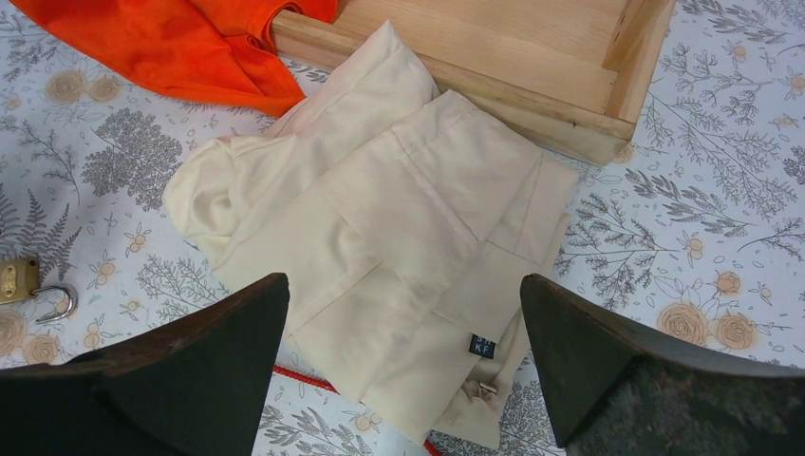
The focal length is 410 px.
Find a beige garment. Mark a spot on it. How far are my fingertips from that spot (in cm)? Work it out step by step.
Where the fingertips would meet: at (404, 283), depth ≈ 14.9 cm
Beige garment: at (399, 219), depth ≈ 28.6 cm
Forward = object depth − fingertip depth = 28.6 − 14.9 = 13.7 cm
Right of the fingertips ≈ -0.4 cm
Down from the fingertips ≈ -2.7 cm
Total distance = √(forward² + right² + down²) = √(13.7² + (-0.4)² + (-2.7)²) = 14.0 cm
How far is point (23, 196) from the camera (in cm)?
37.8
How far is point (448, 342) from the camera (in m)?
0.309
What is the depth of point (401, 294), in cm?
29.5
